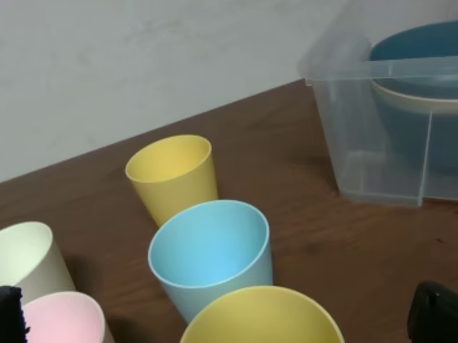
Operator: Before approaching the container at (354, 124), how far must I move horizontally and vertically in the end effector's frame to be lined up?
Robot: right: 12 centimetres, down: 5 centimetres
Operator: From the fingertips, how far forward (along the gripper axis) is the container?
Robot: 25 centimetres
